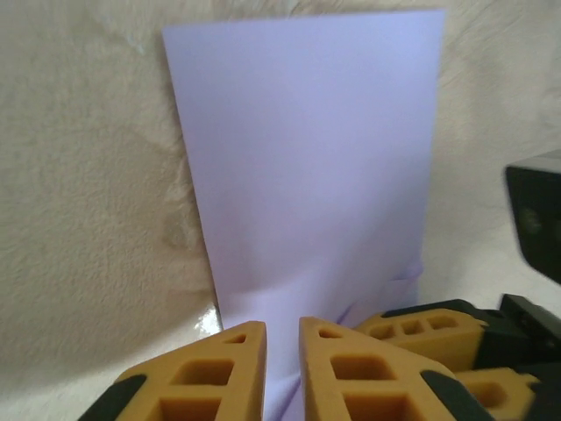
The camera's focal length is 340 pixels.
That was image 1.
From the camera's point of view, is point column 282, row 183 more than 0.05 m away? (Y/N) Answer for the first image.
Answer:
Y.
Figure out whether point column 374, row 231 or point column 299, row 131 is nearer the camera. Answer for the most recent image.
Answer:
Point column 299, row 131.
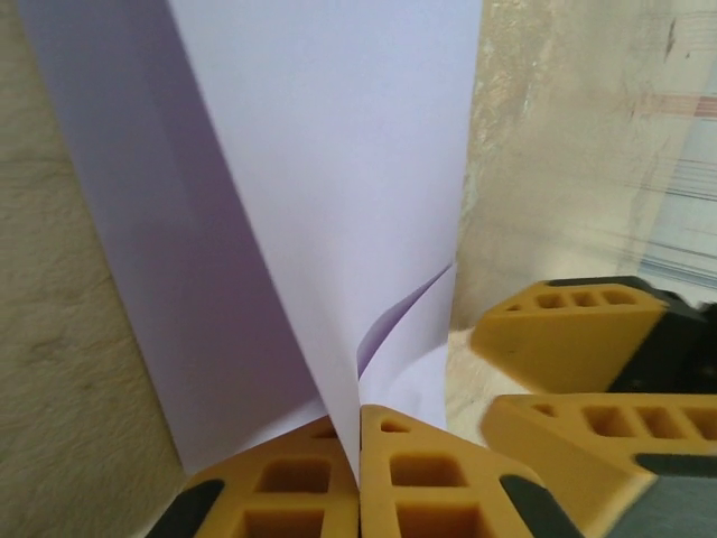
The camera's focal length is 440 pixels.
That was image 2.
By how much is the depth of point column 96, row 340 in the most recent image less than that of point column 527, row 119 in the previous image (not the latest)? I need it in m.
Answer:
0.113 m.
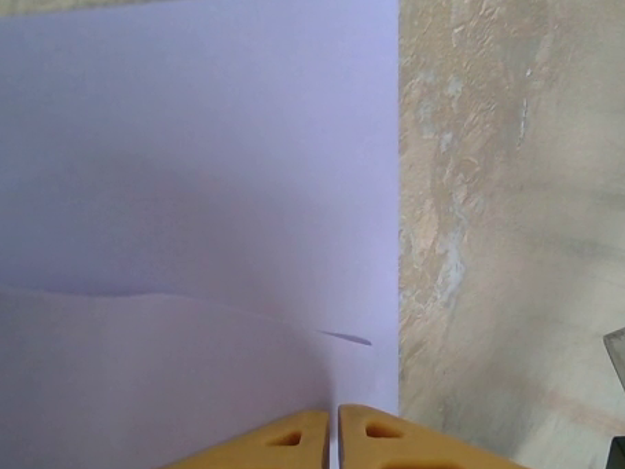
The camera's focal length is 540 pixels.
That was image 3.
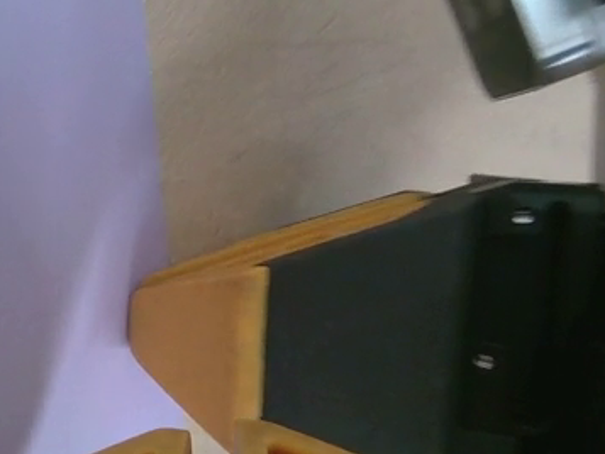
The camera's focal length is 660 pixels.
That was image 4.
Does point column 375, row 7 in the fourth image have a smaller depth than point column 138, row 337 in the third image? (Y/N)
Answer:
N.
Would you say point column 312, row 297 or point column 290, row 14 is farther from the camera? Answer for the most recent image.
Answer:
Point column 290, row 14.
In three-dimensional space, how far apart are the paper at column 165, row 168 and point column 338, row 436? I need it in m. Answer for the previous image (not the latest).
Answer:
0.047 m.
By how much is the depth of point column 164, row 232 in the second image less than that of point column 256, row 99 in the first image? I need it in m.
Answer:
0.022 m.
